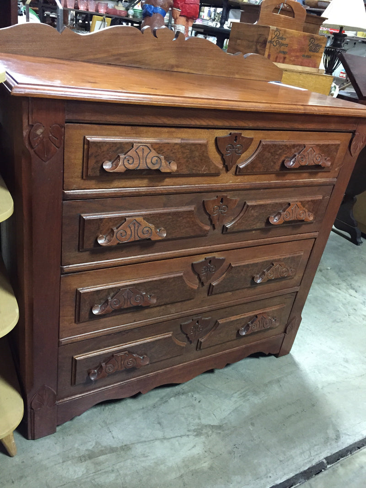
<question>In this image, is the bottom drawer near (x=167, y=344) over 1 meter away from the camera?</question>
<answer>yes</answer>
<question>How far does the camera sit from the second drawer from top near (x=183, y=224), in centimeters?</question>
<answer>179.4 centimeters</answer>
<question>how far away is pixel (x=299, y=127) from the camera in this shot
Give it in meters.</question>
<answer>1.872 meters</answer>
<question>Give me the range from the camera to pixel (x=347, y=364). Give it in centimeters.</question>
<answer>243.1 centimeters</answer>
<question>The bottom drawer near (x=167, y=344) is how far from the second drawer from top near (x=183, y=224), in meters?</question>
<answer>0.441 meters</answer>
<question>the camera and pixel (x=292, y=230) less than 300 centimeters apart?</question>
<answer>yes</answer>
